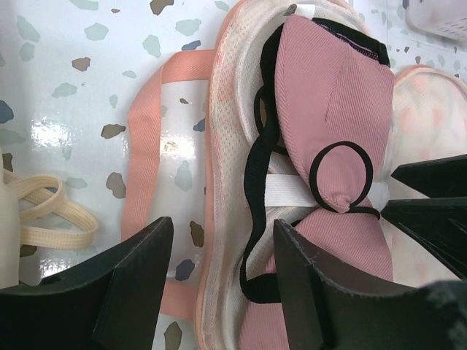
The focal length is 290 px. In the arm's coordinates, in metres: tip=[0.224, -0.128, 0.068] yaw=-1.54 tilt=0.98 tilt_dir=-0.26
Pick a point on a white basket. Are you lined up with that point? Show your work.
White basket: at (441, 17)
Going straight down, the gripper lands at: (193, 218)
Gap right in the image ~ 0.239 m
Gap up in the image ~ 0.194 m
Image right, in the arm's axes = (cos(yaw), sin(yaw)) = (cos(-1.54), sin(-1.54)) = (0.031, -1.000)
Image up, in the arm's axes = (-sin(yaw), cos(yaw)) = (1.000, 0.031)
Move = gap right * image right + gap up * image up = 0.239 * (0.031, -1.000) + 0.194 * (1.000, 0.031) = (0.201, -0.233) m
Goal = tip + move = (0.224, -0.128) + (0.201, -0.233) = (0.425, -0.361) m
Length of the move = sqrt(0.201**2 + (-0.233)**2) = 0.308 m
Lined up (within 0.02 m)? 0.308 >= 0.02, so no
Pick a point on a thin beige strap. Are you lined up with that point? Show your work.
Thin beige strap: at (30, 189)
Going straight down, the gripper lands at: (193, 218)
Gap right in the image ~ -0.093 m
Gap up in the image ~ 0.018 m
Image right, in the arm's axes = (cos(yaw), sin(yaw)) = (cos(-1.54), sin(-1.54)) = (0.031, -1.000)
Image up, in the arm's axes = (-sin(yaw), cos(yaw)) = (1.000, 0.031)
Move = gap right * image right + gap up * image up = -0.093 * (0.031, -1.000) + 0.018 * (1.000, 0.031) = (0.015, 0.094) m
Goal = tip + move = (0.224, -0.128) + (0.015, 0.094) = (0.239, -0.034) m
Length of the move = sqrt(0.015**2 + 0.094**2) = 0.095 m
Lined up (within 0.02 m)? 0.095 >= 0.02, so no
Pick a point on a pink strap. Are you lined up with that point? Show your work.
Pink strap: at (187, 65)
Going straight down, the gripper lands at: (193, 218)
Gap right in the image ~ -0.008 m
Gap up in the image ~ 0.107 m
Image right, in the arm's axes = (cos(yaw), sin(yaw)) = (cos(-1.54), sin(-1.54)) = (0.031, -1.000)
Image up, in the arm's axes = (-sin(yaw), cos(yaw)) = (1.000, 0.031)
Move = gap right * image right + gap up * image up = -0.008 * (0.031, -1.000) + 0.107 * (1.000, 0.031) = (0.107, 0.011) m
Goal = tip + move = (0.224, -0.128) + (0.107, 0.011) = (0.331, -0.117) m
Length of the move = sqrt(0.107**2 + 0.011**2) = 0.108 m
Lined up (within 0.02 m)? 0.108 >= 0.02, so no
